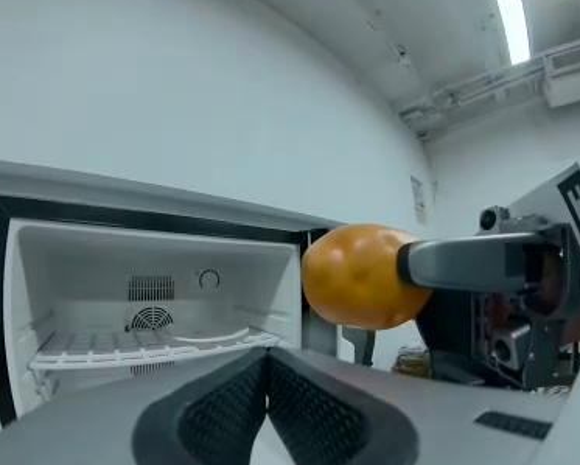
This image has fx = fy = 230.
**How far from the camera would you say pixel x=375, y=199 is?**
Depth: 166.9 centimetres.

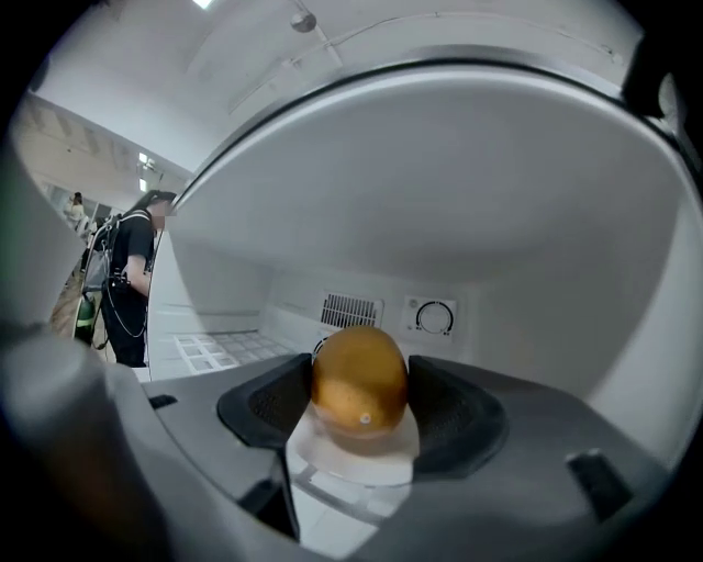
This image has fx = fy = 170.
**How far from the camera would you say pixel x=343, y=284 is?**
Depth: 25.2 centimetres.

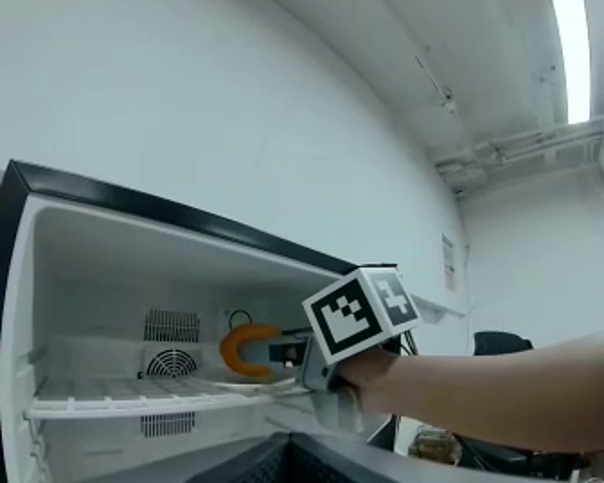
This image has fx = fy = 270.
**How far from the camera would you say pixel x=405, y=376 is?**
Depth: 20.8 centimetres.

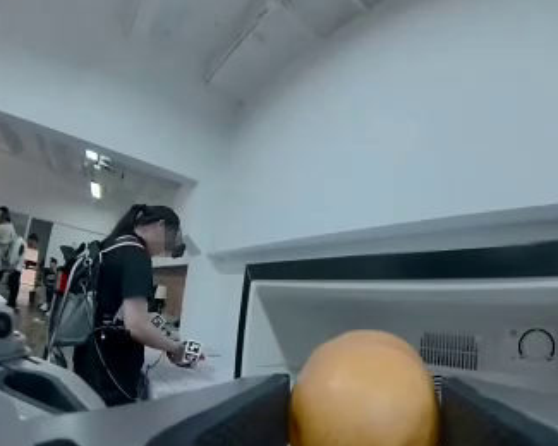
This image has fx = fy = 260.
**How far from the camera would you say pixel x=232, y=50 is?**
Depth: 214.8 centimetres.

